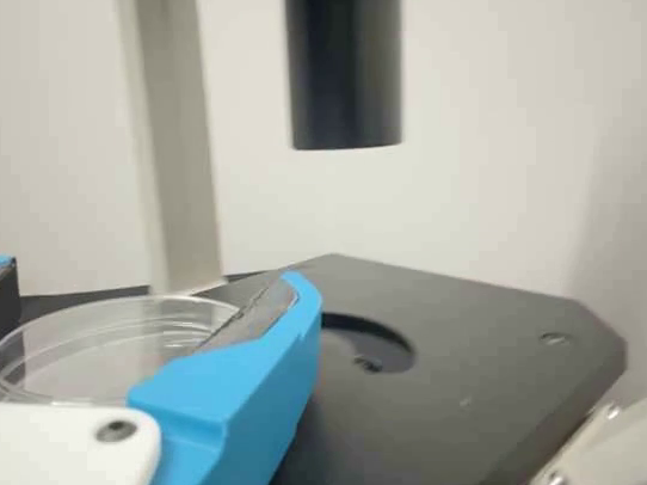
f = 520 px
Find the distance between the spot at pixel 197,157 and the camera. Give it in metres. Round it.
0.27
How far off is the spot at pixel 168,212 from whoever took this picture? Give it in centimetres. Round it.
26
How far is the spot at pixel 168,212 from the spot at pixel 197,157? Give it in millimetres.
32
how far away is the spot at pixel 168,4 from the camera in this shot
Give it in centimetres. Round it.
25
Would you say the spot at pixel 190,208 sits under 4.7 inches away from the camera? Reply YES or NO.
NO.
